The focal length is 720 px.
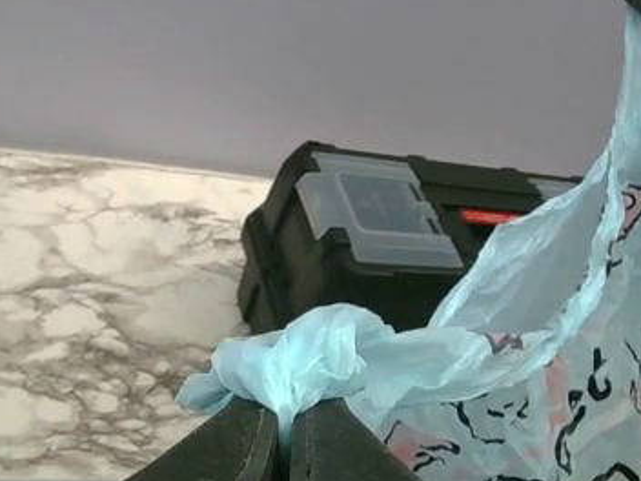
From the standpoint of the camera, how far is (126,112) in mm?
851

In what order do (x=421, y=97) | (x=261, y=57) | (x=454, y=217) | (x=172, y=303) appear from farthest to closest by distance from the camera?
(x=421, y=97) → (x=261, y=57) → (x=172, y=303) → (x=454, y=217)

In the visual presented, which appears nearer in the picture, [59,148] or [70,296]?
[70,296]

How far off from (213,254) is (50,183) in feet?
0.67

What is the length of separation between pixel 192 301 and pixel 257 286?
10.8 cm

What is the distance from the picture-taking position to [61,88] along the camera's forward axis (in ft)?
2.65

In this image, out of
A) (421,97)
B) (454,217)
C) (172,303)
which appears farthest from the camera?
(421,97)

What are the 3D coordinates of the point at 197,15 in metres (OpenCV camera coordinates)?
(-0.134, -0.244, 0.790)

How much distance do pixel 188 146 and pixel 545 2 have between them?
477mm

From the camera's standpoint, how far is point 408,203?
2.136ft

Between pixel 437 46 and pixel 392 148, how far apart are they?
0.16 meters

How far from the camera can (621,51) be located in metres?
0.97

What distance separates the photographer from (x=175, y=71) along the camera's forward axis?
0.83 meters

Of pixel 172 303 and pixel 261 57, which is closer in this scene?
pixel 172 303

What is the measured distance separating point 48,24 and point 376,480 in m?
0.78

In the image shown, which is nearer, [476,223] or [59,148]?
[476,223]

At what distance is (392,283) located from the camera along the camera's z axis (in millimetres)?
574

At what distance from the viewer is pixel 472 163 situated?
1.05 m

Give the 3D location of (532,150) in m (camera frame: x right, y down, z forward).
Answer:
(0.315, -0.133, 1.064)

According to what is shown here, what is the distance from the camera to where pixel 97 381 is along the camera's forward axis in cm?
64.5

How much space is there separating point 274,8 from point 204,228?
26.2cm

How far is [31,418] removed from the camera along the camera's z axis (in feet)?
1.96

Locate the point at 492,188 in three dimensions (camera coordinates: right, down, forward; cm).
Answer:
(17.4, -5.2, 72.2)
